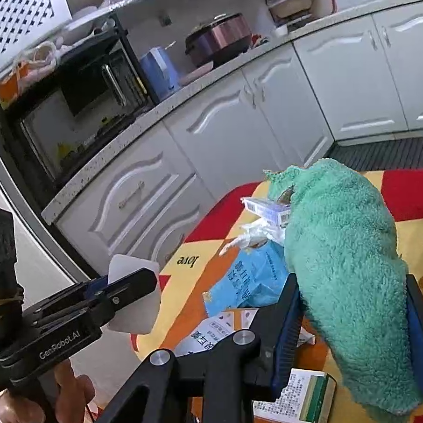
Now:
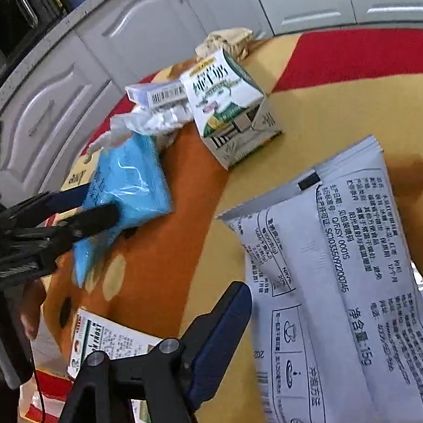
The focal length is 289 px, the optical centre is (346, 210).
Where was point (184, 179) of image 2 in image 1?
hidden
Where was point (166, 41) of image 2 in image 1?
[243, 143]
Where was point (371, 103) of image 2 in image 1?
out of view
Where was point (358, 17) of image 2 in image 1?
[409, 124]
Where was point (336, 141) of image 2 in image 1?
[419, 260]
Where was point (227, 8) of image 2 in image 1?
[293, 115]
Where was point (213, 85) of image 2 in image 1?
hidden
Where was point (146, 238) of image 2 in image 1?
hidden
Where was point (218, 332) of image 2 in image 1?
on the gripper
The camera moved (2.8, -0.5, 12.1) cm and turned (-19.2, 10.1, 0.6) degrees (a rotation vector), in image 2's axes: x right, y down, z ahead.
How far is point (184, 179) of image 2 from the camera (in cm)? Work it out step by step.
Match in image 1: hidden, so can't triangulate
Depth ≈ 19.2 cm
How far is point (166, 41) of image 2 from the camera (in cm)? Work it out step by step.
Match in image 1: (243, 143)
Lens distortion: too large to triangulate
Depth ≈ 70.6 cm
